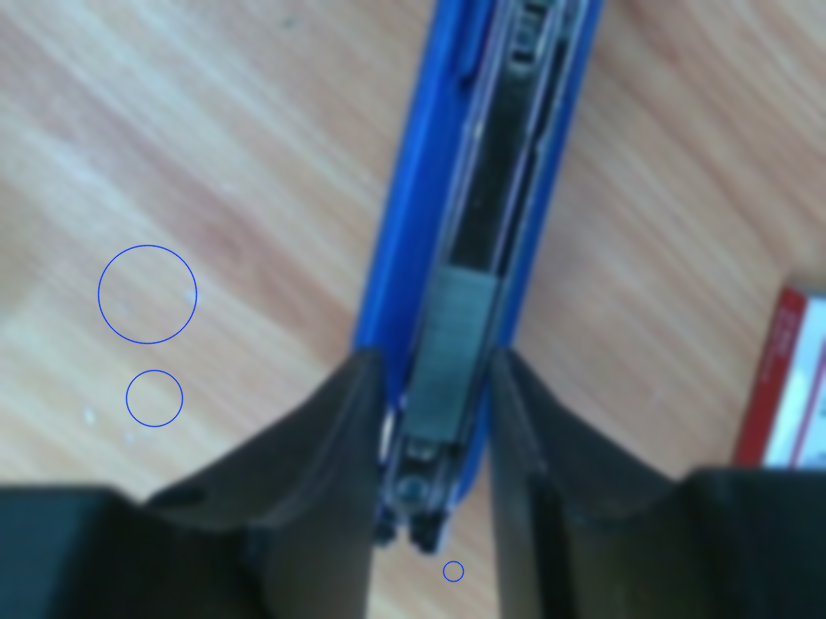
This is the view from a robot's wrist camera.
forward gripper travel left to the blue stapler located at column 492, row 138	20 millimetres.
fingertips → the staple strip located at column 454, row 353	16 millimetres.
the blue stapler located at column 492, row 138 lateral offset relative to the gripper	Right 17 millimetres.
